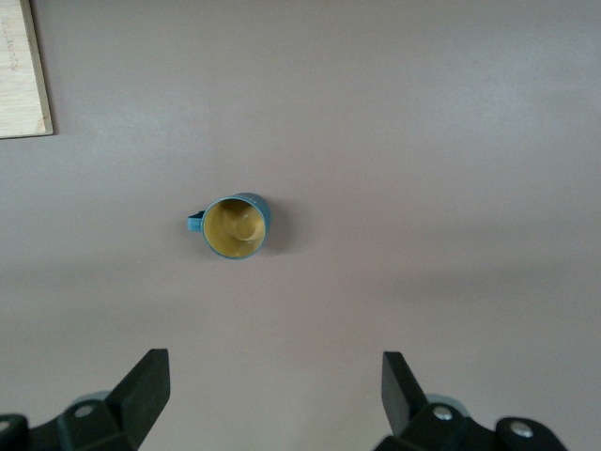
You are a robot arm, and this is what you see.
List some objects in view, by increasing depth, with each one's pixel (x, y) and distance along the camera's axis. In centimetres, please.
- light wooden board: [24, 111], 53.0 cm
- blue mug: [235, 226], 55.3 cm

